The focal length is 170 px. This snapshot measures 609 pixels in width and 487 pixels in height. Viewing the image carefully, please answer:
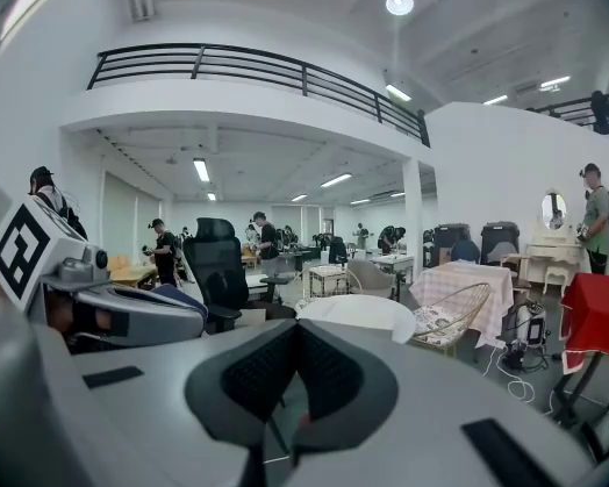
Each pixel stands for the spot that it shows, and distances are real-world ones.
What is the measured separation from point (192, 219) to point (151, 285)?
3056 mm

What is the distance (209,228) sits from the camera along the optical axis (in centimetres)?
119.4

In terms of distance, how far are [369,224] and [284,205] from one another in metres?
2.96

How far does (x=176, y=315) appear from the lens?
11.1 centimetres

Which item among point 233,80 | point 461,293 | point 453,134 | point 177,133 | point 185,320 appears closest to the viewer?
point 185,320

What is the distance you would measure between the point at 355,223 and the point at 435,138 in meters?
3.37

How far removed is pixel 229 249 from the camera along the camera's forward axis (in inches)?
52.85

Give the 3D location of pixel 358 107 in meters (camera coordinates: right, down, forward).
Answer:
(0.956, -2.364, 2.515)

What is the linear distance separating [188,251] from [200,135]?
2281mm

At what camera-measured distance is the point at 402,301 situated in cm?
255.7

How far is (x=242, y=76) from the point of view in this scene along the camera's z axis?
5.489ft

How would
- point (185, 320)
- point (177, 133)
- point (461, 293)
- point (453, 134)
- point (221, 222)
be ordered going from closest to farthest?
point (185, 320)
point (461, 293)
point (221, 222)
point (177, 133)
point (453, 134)

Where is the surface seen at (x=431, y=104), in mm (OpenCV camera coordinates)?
(4103, -4402, 3938)

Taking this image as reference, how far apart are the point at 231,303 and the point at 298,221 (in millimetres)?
4580

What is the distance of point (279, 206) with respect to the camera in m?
5.47

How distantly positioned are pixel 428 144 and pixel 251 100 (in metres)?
3.89

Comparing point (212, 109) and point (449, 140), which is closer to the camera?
point (212, 109)

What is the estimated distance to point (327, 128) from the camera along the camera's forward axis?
2028 millimetres

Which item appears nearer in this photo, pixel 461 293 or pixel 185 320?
pixel 185 320

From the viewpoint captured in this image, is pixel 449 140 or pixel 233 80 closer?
pixel 233 80

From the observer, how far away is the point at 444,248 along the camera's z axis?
8.089 feet

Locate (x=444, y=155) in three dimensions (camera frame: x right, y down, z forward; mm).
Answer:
(2980, -1838, 2893)

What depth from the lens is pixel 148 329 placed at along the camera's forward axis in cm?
9.3
